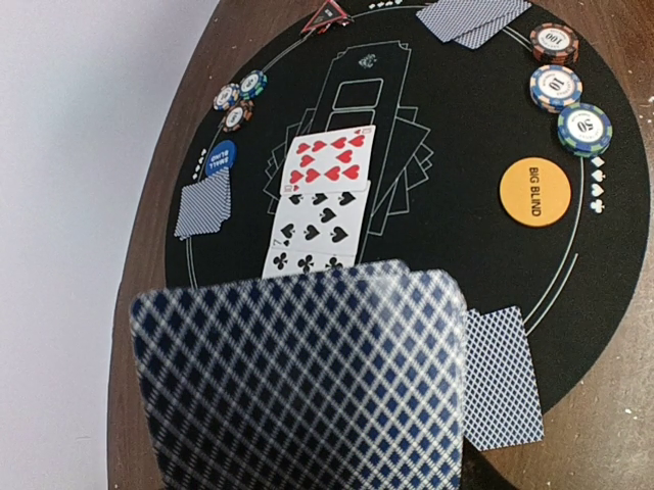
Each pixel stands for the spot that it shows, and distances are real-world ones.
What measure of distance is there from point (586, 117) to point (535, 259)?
0.350 ft

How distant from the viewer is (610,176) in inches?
6.82

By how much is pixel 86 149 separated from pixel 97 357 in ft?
0.99

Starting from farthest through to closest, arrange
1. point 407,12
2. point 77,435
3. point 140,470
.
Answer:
point 77,435 > point 140,470 > point 407,12

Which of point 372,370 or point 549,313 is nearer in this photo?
point 372,370

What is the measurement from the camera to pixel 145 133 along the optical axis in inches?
18.34

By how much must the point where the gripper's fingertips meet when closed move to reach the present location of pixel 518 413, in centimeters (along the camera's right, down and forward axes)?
(10.9, 4.2, 7.9)

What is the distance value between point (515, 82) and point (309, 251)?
0.704 ft

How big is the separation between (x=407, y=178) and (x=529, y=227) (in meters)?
0.10

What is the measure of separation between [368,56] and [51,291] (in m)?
0.48

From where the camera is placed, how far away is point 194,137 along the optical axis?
41.1 centimetres

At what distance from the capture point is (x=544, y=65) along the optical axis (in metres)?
0.20

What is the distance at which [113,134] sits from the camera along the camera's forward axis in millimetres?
421

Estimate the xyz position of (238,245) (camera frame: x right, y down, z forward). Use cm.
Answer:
(-9.3, -1.0, 31.9)

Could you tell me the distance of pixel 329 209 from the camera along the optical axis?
274mm

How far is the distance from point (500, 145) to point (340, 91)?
0.16 meters

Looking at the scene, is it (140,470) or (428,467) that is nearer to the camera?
(428,467)

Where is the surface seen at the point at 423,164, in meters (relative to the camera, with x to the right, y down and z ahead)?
(0.065, -0.067, 0.244)

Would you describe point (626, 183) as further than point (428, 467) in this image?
Yes

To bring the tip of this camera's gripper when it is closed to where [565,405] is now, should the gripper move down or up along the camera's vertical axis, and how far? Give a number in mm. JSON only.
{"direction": "down", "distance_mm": 37}

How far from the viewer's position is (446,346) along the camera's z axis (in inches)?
2.49

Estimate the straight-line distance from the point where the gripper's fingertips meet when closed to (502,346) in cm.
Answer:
13.8

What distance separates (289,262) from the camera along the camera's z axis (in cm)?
28.1

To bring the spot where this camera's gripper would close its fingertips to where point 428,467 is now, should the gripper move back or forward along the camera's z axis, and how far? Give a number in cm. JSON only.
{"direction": "back", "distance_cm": 3.3}

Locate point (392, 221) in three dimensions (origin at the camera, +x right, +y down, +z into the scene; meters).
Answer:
(0.041, -0.025, 0.246)

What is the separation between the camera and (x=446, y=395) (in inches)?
2.44

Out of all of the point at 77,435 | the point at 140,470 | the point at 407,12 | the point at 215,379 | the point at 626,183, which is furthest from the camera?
the point at 77,435
